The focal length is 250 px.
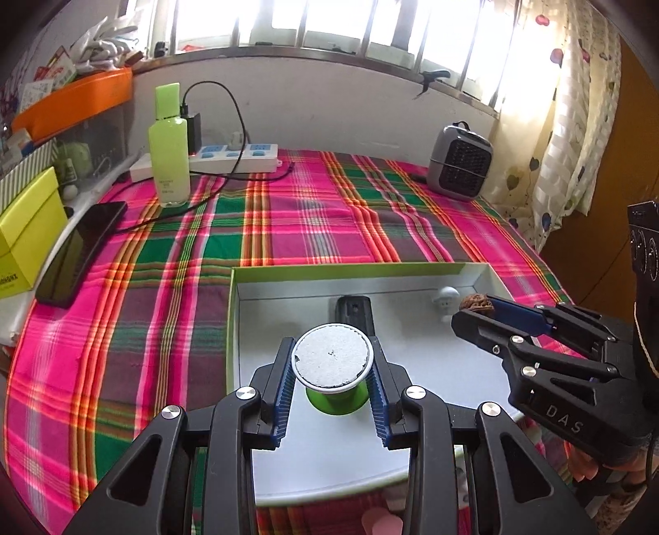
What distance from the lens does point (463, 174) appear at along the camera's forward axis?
38.0 centimetres

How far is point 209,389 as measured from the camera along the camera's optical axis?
140 millimetres

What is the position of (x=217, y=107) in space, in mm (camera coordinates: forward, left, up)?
(411, 238, 368)

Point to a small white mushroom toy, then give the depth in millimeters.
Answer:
[447, 297], 201 millimeters

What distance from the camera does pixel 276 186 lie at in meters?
0.324

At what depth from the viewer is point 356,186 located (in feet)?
1.218

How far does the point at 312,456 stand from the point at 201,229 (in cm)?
23.7

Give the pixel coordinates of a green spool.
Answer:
(332,360)

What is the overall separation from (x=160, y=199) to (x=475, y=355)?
38.3 centimetres

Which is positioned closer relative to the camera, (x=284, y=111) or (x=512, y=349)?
(x=512, y=349)

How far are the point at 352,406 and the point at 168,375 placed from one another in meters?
0.125

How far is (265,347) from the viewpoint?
16.8 cm

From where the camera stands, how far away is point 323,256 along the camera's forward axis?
0.244 metres

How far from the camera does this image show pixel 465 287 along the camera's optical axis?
0.801 feet

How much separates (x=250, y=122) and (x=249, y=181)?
0.810 ft

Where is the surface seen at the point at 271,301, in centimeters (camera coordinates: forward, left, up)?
(19.5, 4.5, -1.7)

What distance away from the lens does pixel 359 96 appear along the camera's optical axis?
1.503ft

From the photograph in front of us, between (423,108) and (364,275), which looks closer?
(364,275)

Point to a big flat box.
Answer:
(237, 329)
